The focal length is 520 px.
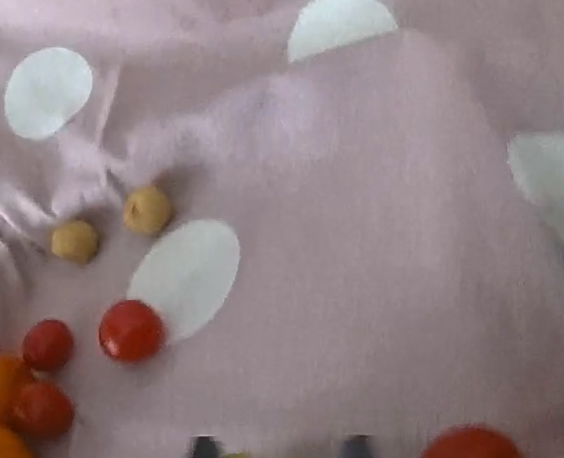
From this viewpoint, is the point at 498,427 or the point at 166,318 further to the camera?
the point at 166,318

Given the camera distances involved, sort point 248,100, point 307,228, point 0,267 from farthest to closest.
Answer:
point 0,267 > point 248,100 > point 307,228

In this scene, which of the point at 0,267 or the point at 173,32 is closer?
the point at 0,267

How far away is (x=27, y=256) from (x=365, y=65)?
235mm

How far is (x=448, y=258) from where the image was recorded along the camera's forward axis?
0.178 metres

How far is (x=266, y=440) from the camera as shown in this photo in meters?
0.175

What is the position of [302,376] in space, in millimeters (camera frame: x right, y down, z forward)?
(8, 54, 185)

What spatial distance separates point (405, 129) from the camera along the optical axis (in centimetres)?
21.7

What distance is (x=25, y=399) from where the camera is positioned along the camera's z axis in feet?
0.710

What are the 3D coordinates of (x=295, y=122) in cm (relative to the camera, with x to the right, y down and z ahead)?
(0.7, -5.3, 25.2)

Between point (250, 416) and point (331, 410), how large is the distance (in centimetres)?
3.3

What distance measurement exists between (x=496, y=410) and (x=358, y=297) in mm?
71

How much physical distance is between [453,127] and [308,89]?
0.087 meters

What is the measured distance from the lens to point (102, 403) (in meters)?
0.223

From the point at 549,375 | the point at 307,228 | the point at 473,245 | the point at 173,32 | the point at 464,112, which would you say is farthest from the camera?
the point at 173,32

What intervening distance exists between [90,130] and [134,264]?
0.093m

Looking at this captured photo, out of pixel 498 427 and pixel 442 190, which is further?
pixel 442 190

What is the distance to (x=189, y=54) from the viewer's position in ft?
1.053

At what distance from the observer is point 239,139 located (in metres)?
0.265

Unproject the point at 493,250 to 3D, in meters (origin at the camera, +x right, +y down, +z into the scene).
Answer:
(0.066, 0.005, 0.151)

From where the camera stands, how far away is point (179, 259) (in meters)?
0.258

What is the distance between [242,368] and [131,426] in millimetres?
59

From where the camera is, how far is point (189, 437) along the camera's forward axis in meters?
0.190
